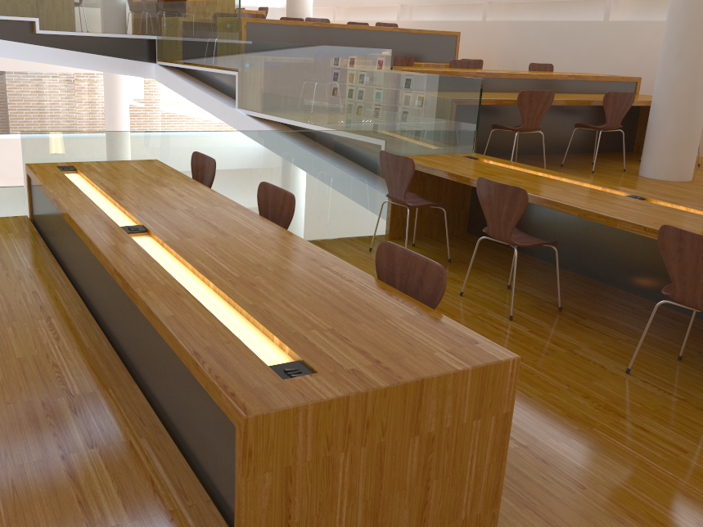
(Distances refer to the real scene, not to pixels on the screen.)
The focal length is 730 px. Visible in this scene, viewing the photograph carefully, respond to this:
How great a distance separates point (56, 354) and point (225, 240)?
73cm

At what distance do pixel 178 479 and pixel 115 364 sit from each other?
721 millimetres

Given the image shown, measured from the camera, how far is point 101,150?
14.2ft

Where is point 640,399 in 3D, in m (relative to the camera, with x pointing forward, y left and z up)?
(3.03, -1.19, -0.56)

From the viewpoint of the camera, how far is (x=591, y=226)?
4603 mm

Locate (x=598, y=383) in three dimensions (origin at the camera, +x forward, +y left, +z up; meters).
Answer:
(3.16, -1.06, -0.52)

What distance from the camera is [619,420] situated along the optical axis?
9.34 ft

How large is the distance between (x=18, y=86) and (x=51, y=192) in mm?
11956

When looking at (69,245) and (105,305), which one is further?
(69,245)

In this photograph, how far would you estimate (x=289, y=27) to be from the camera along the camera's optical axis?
8.64 meters

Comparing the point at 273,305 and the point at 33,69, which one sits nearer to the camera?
the point at 273,305

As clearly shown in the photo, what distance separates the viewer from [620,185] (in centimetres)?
586

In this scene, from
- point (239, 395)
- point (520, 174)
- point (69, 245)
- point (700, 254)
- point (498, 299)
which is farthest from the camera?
point (520, 174)

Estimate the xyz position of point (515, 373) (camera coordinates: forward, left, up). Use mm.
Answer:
(1866, -420, -281)

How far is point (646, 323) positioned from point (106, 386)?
2876mm

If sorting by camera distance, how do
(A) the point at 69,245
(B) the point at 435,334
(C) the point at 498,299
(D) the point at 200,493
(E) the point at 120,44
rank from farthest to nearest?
1. (E) the point at 120,44
2. (C) the point at 498,299
3. (A) the point at 69,245
4. (B) the point at 435,334
5. (D) the point at 200,493

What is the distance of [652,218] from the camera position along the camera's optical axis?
357cm

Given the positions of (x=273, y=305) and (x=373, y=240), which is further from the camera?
(x=373, y=240)

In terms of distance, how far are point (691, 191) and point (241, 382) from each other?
201 inches

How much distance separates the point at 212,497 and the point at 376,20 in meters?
12.2

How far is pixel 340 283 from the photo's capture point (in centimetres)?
234

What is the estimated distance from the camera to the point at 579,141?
24.8 feet

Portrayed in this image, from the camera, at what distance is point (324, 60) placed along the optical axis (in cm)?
700
